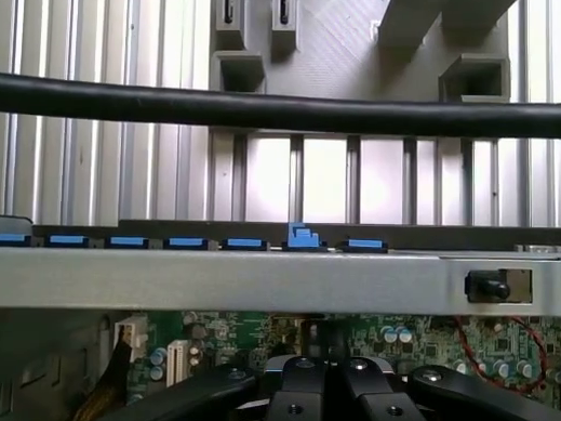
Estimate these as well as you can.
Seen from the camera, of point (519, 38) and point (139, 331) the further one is point (519, 38).
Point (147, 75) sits 30 centimeters from the camera.
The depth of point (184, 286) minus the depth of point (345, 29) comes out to -18 centimeters.
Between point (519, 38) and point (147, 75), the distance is 27 centimeters.
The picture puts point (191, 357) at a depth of 26 centimeters.
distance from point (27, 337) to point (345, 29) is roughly 26 centimeters
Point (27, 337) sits 18 centimeters from the camera.
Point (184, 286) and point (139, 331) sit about 16 centimeters from each other.
